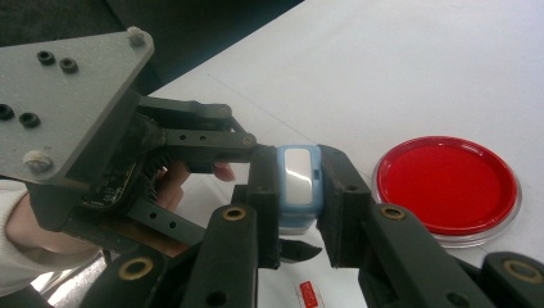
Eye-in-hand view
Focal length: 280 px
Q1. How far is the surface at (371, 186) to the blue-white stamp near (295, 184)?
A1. 13.3 cm

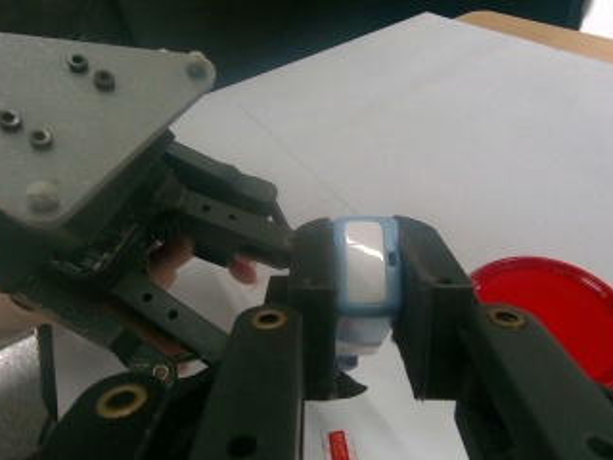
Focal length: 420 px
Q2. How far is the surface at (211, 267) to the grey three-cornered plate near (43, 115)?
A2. 18.5 cm

